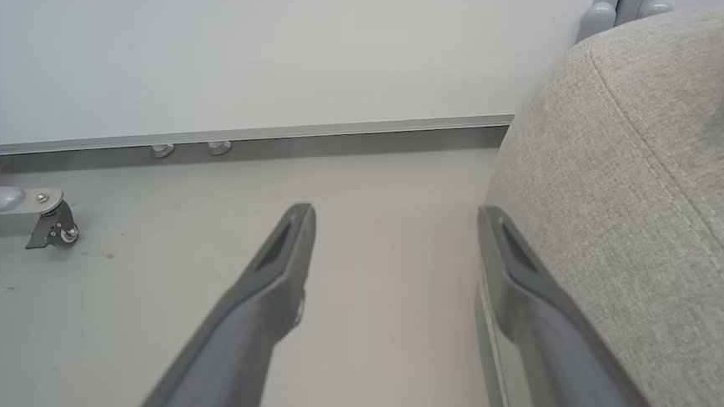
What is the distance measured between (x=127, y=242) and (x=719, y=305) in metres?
0.658

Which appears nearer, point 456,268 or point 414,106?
point 456,268

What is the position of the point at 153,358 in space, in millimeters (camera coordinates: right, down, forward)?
(-237, 176, 482)

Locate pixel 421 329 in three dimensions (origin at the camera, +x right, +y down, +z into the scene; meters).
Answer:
(0.068, 0.142, 0.464)

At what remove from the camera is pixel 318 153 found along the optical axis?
0.683 meters

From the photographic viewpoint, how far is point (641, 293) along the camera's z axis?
0.152m

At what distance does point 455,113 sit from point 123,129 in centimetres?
49.9

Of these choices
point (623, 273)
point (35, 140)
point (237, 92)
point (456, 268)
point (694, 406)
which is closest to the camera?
point (694, 406)

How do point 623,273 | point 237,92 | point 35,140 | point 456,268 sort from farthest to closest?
point 35,140 > point 237,92 > point 456,268 > point 623,273

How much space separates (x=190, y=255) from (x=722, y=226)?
0.571 meters

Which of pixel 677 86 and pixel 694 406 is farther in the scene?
pixel 677 86

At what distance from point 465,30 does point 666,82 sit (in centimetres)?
34.5

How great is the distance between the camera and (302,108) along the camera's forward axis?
58.6 centimetres

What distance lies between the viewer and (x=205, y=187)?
66.1cm

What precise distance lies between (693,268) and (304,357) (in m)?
0.397

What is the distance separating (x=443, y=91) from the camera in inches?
21.86

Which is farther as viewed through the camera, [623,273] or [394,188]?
[394,188]

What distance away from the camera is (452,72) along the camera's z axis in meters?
0.533

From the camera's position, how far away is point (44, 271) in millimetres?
583

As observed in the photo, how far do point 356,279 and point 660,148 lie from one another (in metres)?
0.393

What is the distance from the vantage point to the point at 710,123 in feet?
0.522

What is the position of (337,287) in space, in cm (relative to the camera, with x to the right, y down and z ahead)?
(-3.0, 10.3, 51.4)

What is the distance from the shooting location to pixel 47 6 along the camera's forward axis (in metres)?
0.486
